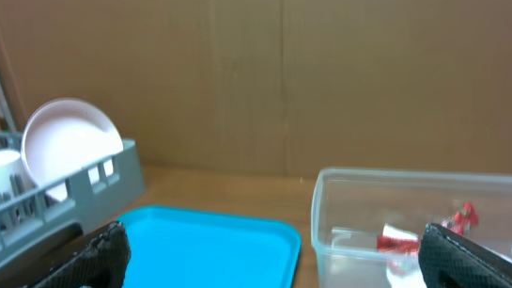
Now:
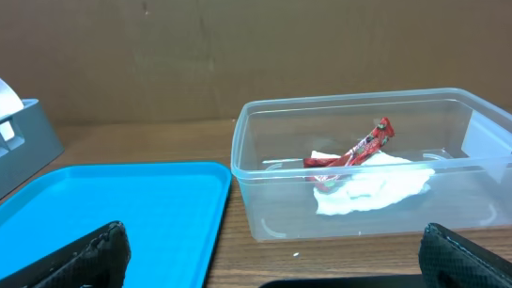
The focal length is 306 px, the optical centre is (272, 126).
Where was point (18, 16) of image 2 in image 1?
[131, 70]
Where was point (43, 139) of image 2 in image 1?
[133, 178]
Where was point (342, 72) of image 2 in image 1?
[417, 144]
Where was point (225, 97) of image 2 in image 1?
[296, 156]
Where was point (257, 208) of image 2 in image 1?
[331, 284]
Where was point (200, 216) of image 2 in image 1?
[268, 278]
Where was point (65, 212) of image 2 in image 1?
[145, 251]
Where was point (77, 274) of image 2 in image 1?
on the gripper
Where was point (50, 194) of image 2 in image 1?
[133, 231]
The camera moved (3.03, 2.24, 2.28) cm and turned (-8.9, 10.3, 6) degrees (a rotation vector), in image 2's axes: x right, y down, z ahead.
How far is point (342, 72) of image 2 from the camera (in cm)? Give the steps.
Same point in image 1: (417, 144)
Lens distortion: small
Without the rotation = (417, 144) rotated by (8.9, -10.3, -6) degrees = (354, 85)
Shift in y = 85 − 72 = 13 px
Pixels from centre = 85 − 126 = -41 px
Depth = (focal length × move down − pixels from centre × move ahead) / shift = (306 × 2.24 − (-41) × 2.28) / 13 = (685.44 − (-93.48)) / 13 = 778.92 / 13 = 59.9 cm
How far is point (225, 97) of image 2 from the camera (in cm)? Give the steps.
Same point in image 1: (296, 156)
Lens distortion: small
Without the rotation = (296, 156) rotated by (8.9, -10.3, -6) degrees = (241, 109)
Shift in x = 241 − 225 = 16 px
Pixels from centre = 241 − 272 = -31 px
Depth = (focal length × move right − pixels from centre × move ahead) / shift = (306 × 3.03 − (-31) × 2.28) / 16 = (927.18 − (-70.68)) / 16 = 997.86 / 16 = 62.4 cm
